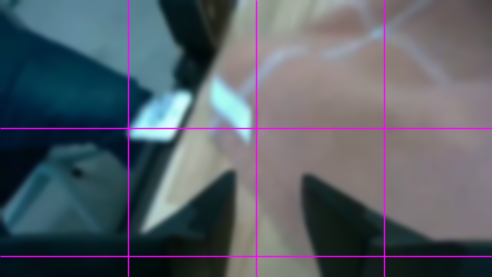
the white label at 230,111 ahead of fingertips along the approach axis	6 cm.
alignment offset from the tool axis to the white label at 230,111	2 cm left / 2 cm up.
